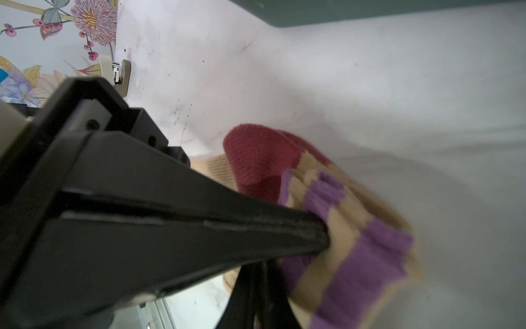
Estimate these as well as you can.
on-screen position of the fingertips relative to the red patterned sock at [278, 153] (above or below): below
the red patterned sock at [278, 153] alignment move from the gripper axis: right 0.012 m, up 0.047 m
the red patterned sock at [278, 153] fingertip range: 0.053 m
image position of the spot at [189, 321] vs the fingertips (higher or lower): lower
